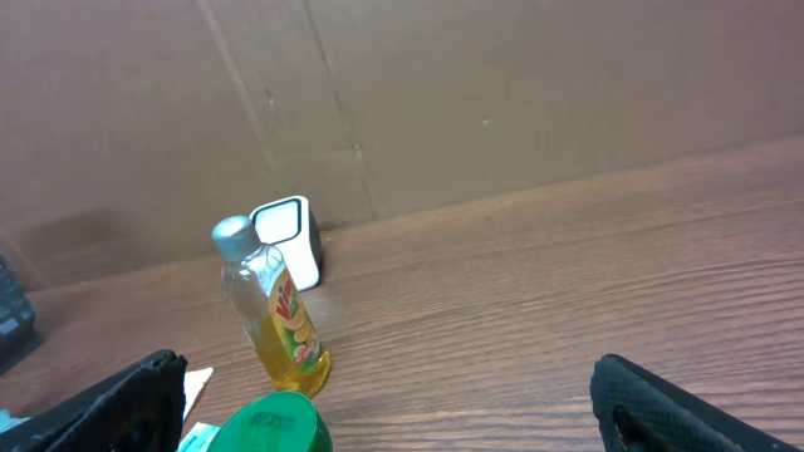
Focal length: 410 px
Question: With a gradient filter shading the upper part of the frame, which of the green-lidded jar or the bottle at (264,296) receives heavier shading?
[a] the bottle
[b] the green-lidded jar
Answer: [a]

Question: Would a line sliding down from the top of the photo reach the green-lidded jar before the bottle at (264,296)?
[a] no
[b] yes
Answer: [a]

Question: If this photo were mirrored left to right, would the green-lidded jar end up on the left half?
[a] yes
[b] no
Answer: [b]

